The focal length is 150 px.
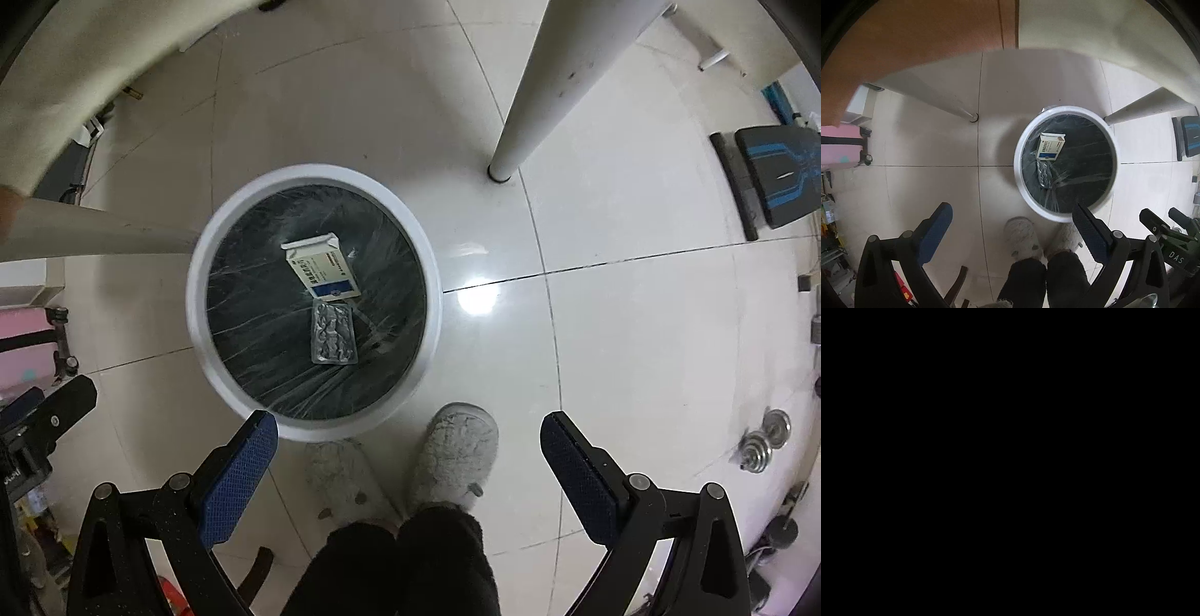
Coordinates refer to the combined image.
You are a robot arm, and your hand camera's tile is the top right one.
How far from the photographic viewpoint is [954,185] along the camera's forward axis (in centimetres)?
58.5

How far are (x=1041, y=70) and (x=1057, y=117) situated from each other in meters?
0.376

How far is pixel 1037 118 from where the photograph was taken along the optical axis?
0.995 ft

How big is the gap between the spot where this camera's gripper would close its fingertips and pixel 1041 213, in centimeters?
20.2

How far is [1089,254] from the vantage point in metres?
0.561

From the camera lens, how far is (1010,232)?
54.7 cm

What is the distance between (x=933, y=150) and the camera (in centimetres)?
58.6

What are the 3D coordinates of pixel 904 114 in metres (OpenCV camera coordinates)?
(-0.587, -0.255, 0.591)

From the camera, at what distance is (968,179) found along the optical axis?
0.581 meters

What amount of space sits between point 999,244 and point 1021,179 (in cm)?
44.7

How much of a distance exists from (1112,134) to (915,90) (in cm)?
41.1

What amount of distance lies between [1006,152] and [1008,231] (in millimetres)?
330

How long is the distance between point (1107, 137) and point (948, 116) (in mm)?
604

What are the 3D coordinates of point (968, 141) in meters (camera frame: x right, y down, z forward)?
(-0.181, -0.080, 0.577)

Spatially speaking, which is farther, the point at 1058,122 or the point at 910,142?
the point at 910,142

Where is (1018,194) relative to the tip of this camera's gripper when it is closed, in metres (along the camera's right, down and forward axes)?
(0.025, 0.100, 0.443)

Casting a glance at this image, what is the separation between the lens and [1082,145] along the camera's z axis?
38.7 cm

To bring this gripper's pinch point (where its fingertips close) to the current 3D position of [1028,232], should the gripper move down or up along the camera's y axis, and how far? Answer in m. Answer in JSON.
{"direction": "down", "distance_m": 0.255}

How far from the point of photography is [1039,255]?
1.654 feet

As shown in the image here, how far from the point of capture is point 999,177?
57.4 centimetres

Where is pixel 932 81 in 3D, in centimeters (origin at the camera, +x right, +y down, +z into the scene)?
(-41.7, -41.0, 58.3)

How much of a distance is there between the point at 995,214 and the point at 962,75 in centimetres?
65.8

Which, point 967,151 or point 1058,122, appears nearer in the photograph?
point 1058,122

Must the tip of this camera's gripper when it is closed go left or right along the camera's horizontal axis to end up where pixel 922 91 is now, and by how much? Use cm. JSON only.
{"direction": "left", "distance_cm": 16.4}
